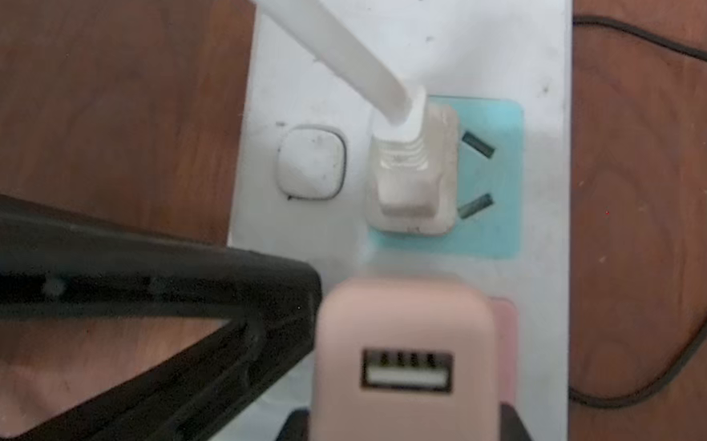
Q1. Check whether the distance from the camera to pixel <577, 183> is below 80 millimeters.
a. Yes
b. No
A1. b

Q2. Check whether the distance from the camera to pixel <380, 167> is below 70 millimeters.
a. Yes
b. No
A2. b

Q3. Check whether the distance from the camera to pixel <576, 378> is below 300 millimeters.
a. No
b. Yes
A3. b

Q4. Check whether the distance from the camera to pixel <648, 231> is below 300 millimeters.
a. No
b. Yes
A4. b

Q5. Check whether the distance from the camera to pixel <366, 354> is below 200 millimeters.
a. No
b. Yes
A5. b

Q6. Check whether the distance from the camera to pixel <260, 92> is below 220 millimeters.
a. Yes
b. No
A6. a

